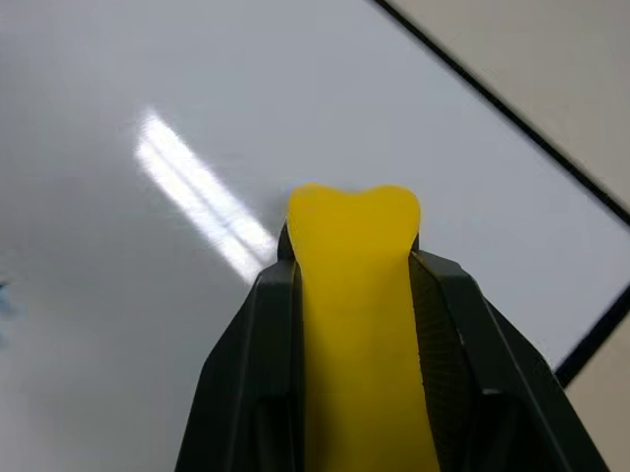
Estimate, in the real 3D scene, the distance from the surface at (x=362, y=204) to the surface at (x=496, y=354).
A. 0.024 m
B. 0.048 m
B
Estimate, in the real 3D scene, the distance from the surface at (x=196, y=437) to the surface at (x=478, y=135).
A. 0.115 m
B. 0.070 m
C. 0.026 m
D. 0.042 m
A
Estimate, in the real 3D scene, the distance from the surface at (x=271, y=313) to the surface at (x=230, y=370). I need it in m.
0.012 m
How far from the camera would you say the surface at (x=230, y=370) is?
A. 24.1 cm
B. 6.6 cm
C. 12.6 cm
B
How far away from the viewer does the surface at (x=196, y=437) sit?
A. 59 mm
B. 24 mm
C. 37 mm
A
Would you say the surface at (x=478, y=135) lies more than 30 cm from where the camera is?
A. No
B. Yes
A
